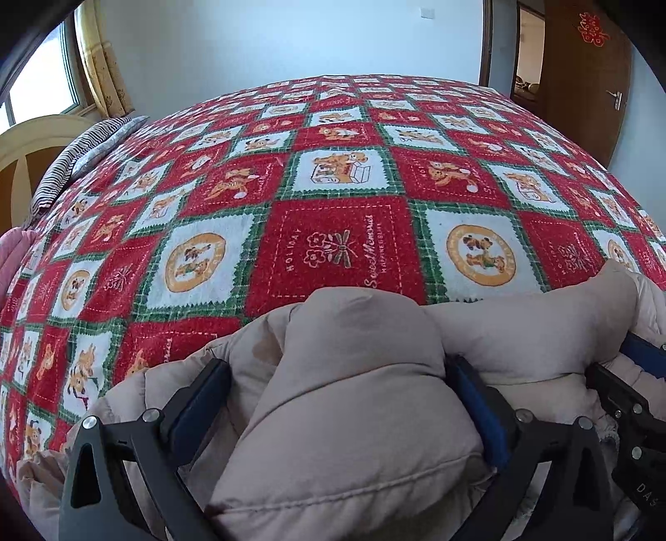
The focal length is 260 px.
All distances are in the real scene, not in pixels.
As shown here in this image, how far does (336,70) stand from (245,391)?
1897 mm

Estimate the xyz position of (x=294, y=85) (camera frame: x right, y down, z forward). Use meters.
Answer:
(-0.128, -0.625, 0.605)

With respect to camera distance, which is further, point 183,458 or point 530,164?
point 530,164

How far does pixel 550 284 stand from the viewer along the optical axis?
126mm

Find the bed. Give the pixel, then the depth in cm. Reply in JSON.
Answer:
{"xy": [341, 175], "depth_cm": 19.3}

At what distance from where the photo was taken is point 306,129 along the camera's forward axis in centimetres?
28.5

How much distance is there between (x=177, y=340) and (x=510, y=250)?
215 millimetres

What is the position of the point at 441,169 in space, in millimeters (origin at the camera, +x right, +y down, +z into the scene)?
(96, -107, 200)

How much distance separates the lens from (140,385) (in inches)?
3.50

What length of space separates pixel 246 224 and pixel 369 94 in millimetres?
470

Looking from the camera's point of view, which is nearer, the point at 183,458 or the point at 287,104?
the point at 183,458

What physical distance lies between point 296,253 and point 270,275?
2.1 centimetres

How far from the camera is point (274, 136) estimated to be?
28.2 cm

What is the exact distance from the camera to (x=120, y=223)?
218mm

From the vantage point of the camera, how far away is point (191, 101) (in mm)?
1286

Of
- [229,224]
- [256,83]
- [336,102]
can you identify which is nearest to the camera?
[229,224]

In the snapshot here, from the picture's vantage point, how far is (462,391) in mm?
80

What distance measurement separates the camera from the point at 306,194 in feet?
0.591
